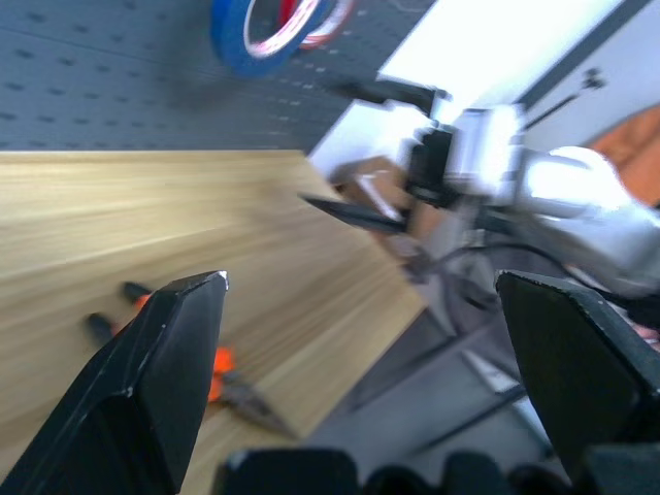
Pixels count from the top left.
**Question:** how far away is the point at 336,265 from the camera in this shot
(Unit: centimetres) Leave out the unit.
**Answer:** 47.9

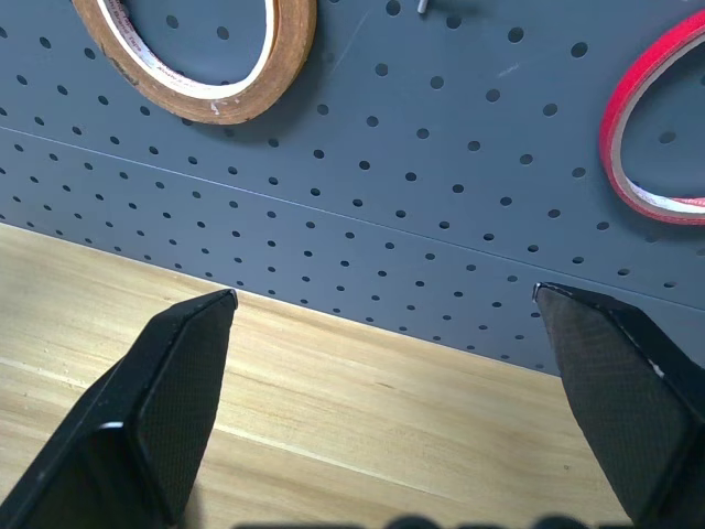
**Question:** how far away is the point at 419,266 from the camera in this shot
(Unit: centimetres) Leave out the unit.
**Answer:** 27.2

